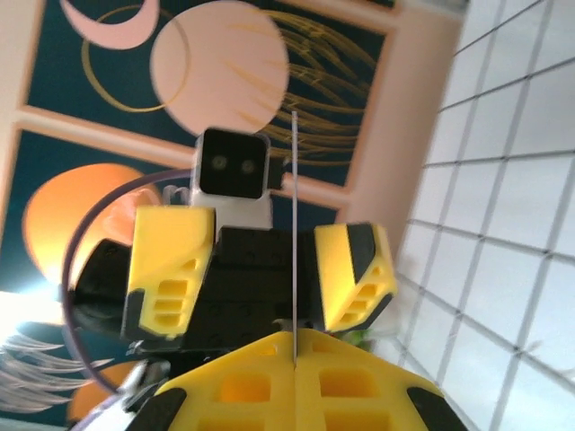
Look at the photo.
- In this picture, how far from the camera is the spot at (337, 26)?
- 0.671m
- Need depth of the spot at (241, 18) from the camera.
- 0.655m
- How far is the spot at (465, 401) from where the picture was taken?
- 0.398m
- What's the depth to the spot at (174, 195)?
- 0.649m
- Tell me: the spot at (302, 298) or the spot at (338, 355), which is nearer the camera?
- The spot at (338, 355)
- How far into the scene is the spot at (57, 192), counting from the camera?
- 0.648m
